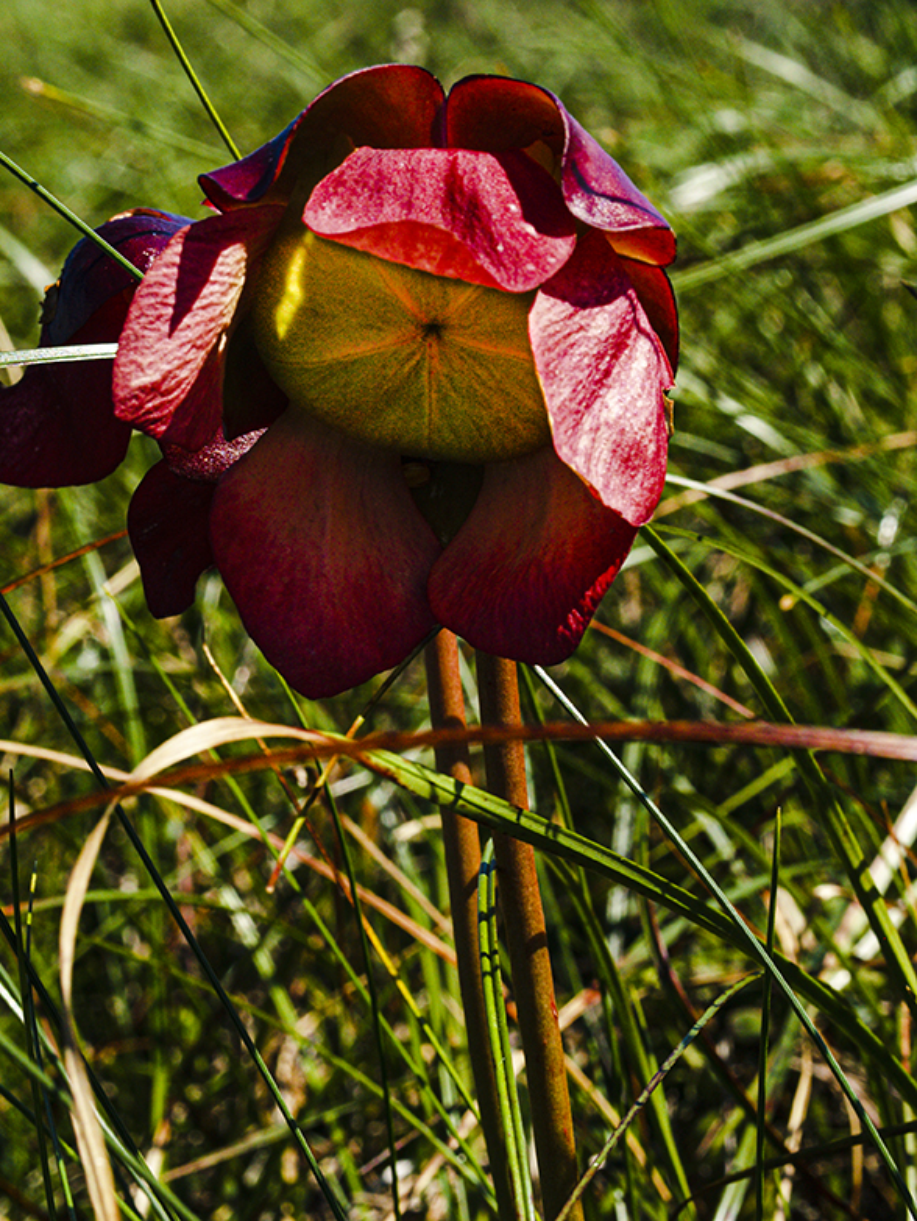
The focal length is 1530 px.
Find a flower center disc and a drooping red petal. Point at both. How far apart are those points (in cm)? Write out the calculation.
Flower center disc: pixel (400, 351), depth ≈ 13.7 cm
Drooping red petal: pixel (604, 378), depth ≈ 12.9 cm
Offset across the image ≈ 1.8 cm
Depth offset = 13.7 - 12.9 = 0.8 cm
Straight-line distance = sqrt(offset across the image^2 + depth offset^2) = sqrt(1.8^2 + 0.8^2) = 2.0 cm
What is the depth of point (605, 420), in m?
0.128
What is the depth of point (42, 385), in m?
0.148
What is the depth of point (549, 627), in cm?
13.3
